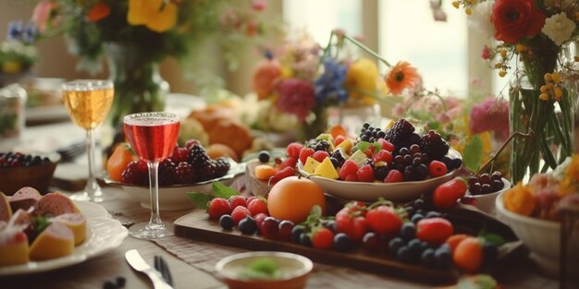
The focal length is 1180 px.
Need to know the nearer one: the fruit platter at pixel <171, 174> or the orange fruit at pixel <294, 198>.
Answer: orange fruit
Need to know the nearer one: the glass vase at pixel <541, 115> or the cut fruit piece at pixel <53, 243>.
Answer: cut fruit piece
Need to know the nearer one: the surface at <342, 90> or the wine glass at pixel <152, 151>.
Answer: wine glass at pixel <152, 151>
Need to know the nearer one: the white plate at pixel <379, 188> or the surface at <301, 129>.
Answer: white plate at pixel <379, 188>
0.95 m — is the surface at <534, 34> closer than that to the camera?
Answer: no
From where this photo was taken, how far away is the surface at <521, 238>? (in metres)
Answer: 1.4
